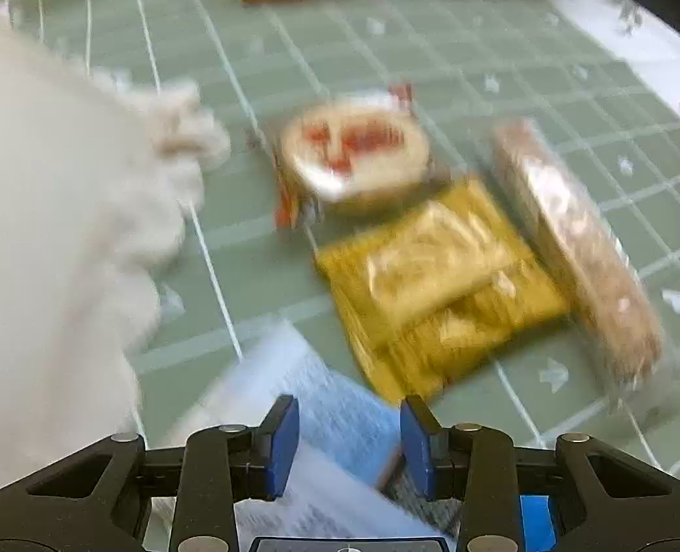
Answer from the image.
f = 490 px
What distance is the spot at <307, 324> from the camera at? 20.9 centimetres
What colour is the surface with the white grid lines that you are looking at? It is a muted green.
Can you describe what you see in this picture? I see my gripper over a green cloth with white lines, where a round wrapped biscuit, a shiny yellow packet, a long bar in clear wrapping and some blue-and-white items lie next to a cream ruffled fabric.
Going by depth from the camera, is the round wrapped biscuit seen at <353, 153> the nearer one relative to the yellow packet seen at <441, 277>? no
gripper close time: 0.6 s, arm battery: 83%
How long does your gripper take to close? My gripper close time is 0.6 s.
